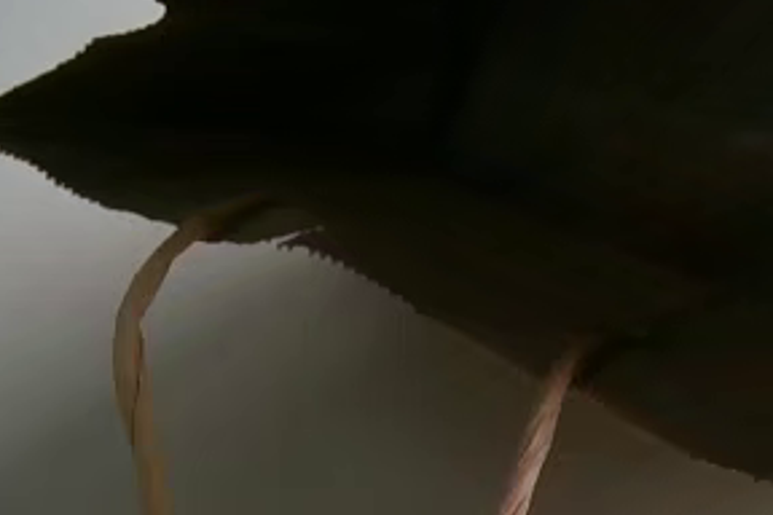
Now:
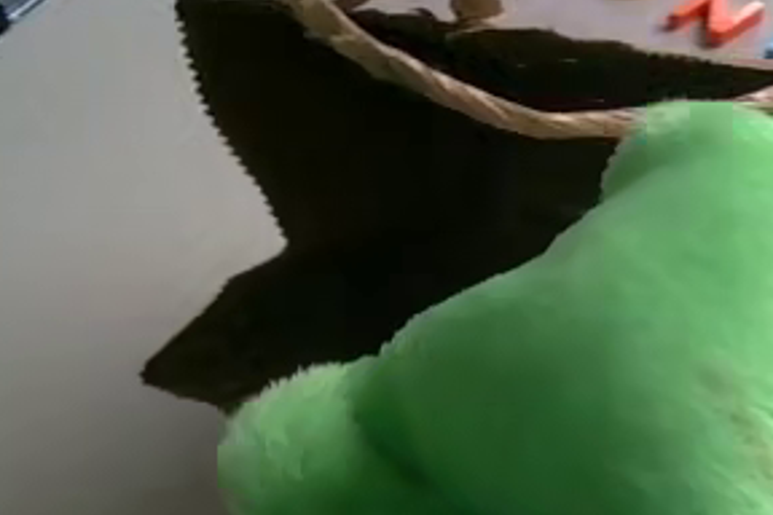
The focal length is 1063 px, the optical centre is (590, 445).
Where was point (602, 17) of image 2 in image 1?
out of view
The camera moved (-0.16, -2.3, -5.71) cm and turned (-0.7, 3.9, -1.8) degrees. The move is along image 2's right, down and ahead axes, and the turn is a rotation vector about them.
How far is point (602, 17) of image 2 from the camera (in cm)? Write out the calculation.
Match in image 1: out of view, so can't triangulate
Depth ≈ 52.1 cm
